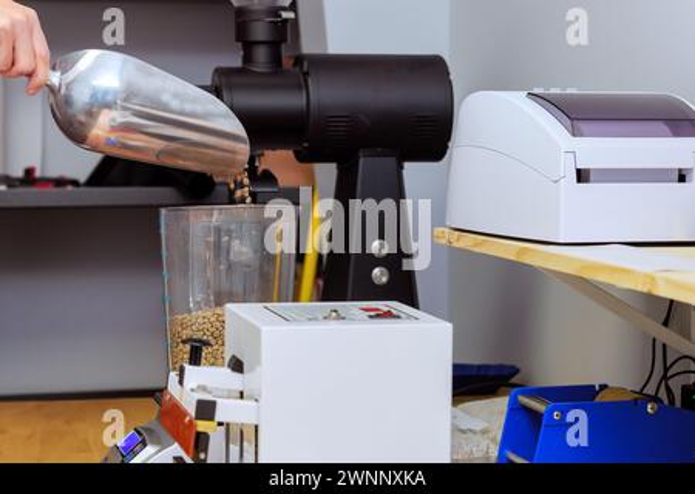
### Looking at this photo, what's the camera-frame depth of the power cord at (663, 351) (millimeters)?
2122 millimeters or so.

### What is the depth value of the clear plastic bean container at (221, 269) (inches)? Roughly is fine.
I'd estimate 88 inches.

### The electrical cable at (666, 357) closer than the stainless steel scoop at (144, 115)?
No.

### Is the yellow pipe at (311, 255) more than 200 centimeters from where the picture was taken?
Yes.

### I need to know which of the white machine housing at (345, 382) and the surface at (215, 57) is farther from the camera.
Farther: the surface at (215, 57)

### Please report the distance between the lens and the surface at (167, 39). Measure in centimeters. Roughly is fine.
Somewhere near 289 centimeters.

